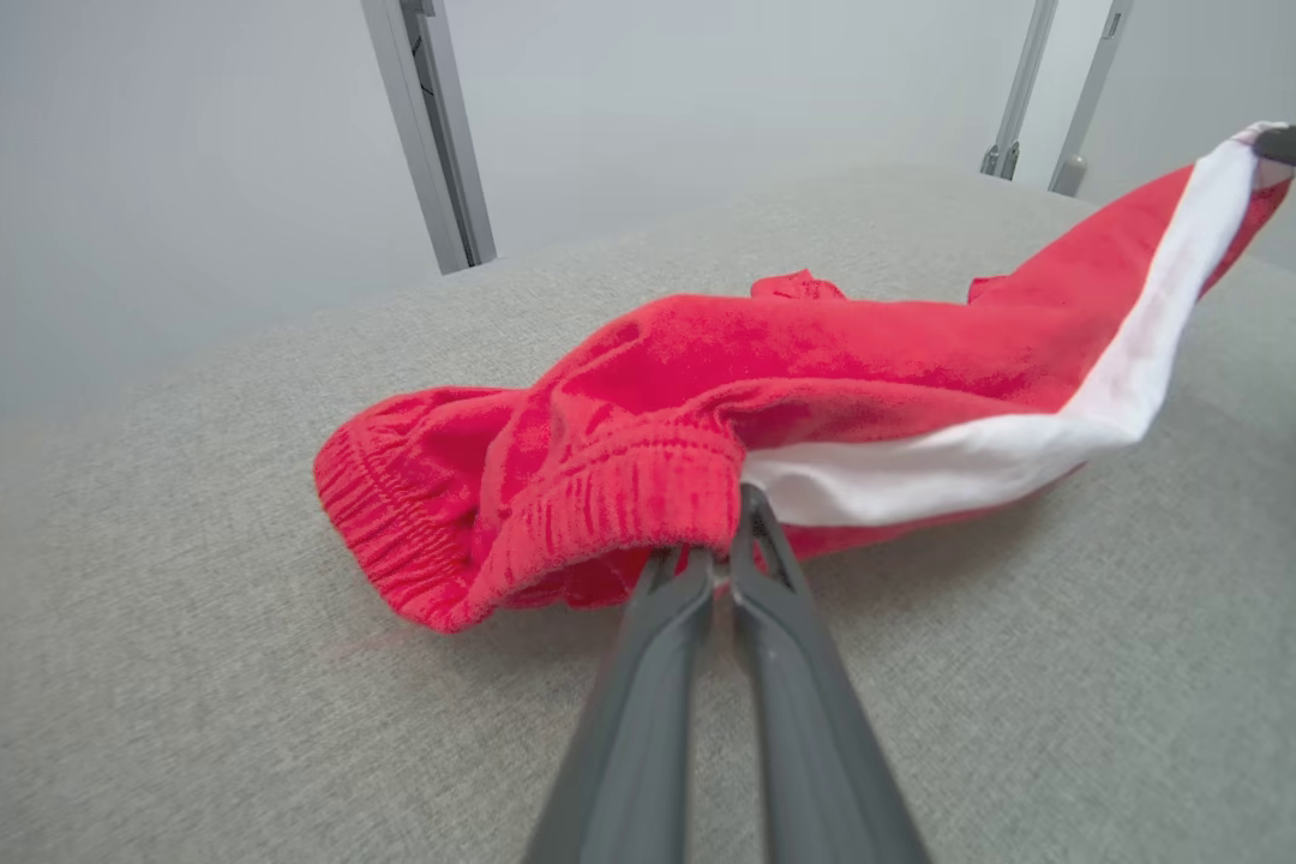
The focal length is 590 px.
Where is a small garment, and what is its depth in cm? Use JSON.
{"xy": [901, 412], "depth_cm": 13.7}
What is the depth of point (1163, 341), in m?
0.177
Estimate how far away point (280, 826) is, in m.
0.124
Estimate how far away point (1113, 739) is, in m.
0.154
